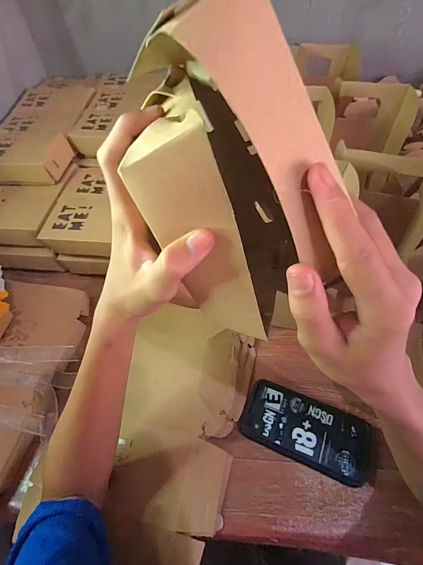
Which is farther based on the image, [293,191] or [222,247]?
[222,247]

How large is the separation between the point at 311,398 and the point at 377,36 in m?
0.727

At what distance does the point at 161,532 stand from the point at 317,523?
0.548 feet

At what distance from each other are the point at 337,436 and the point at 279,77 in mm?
377

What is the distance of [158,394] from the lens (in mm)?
380

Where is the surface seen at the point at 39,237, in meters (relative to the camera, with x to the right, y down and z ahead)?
(-0.267, -0.070, 0.464)

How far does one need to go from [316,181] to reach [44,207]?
49.9 cm

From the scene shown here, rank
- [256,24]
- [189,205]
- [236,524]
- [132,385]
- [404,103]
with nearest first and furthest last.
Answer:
[256,24] < [189,205] < [236,524] < [132,385] < [404,103]

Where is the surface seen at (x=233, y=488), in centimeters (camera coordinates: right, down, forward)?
(2.5, 23.6, 34.2)

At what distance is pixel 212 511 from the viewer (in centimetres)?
32.4

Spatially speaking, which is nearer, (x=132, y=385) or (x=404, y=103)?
(x=132, y=385)

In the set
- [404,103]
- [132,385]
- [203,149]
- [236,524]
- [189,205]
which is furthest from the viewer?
[404,103]

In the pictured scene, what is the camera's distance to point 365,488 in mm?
332

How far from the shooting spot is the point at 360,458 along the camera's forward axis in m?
0.344

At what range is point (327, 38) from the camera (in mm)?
623

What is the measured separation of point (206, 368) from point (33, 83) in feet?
2.470

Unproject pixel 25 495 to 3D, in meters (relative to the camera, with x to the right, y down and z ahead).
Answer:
(-0.218, 0.249, 0.350)

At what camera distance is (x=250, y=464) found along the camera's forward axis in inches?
13.90

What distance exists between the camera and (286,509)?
330mm

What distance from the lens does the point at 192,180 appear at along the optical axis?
14.9 cm

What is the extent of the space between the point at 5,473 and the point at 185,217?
0.387 meters

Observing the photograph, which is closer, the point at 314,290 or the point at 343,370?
the point at 314,290

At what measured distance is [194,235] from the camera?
0.548ft
